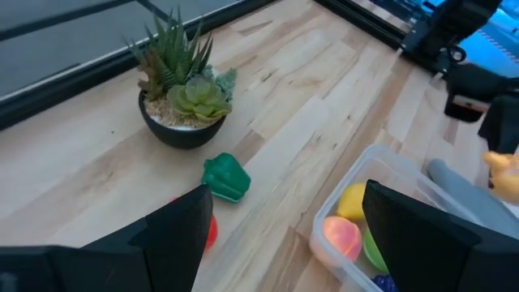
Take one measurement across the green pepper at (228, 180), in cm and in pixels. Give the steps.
Physical span ~ 5.6 cm
Endpoints: (207, 159), (242, 194)
Span in the image = sqrt((242 - 207)**2 + (194 - 159)**2) = 49 px
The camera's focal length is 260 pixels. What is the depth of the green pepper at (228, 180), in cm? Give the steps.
Distance from the camera = focal length * physical span / span in the image = 260 * 5.6 / 49 = 29.7 cm
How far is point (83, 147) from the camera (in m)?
0.30
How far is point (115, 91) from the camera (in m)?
0.36
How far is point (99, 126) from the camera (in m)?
0.32
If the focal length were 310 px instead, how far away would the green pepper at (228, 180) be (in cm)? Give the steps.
Distance from the camera = focal length * physical span / span in the image = 310 * 5.6 / 49 = 35.4 cm
